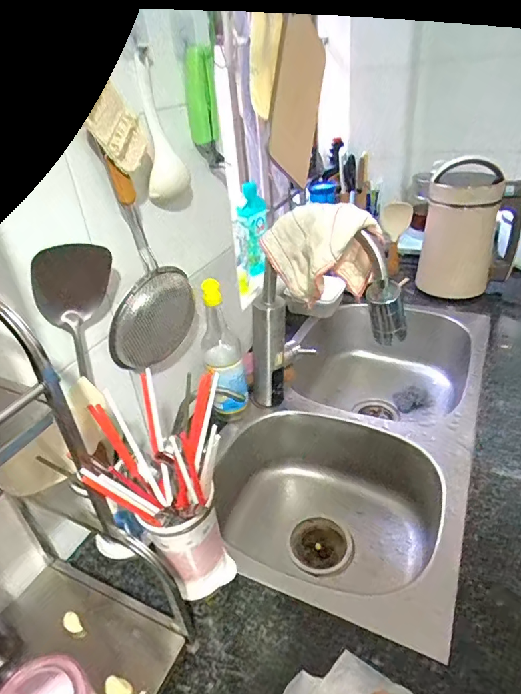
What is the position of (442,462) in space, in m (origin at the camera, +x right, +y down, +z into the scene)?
(0.287, 0.182, 0.705)

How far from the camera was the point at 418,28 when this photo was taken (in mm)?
1231

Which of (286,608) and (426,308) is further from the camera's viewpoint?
(426,308)

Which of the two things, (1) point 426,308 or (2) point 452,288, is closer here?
(1) point 426,308

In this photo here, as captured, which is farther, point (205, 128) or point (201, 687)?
point (205, 128)

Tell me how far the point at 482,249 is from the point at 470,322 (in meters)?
0.223

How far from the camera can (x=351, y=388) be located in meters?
1.194

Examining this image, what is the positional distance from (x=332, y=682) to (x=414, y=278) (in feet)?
3.616

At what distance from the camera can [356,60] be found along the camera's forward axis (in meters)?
1.422

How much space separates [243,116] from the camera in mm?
1025

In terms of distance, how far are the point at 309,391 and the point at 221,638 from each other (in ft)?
2.427

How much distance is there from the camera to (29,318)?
0.503 metres

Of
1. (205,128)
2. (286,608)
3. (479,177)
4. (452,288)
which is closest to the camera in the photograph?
(286,608)

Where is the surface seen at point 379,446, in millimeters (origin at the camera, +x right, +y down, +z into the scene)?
(212, 177, 796)

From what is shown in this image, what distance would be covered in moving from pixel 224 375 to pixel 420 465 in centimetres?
36.3

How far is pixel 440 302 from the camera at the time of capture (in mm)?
1137

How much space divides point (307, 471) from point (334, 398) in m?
0.367

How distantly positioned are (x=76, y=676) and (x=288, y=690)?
0.690ft

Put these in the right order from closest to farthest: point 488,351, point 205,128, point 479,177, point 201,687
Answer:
point 201,687, point 205,128, point 488,351, point 479,177

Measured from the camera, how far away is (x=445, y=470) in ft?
2.280

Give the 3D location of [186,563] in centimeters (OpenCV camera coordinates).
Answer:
(-8.8, 25.9, 53.4)

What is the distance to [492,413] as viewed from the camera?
2.605 feet

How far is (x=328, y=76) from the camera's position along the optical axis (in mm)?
1327
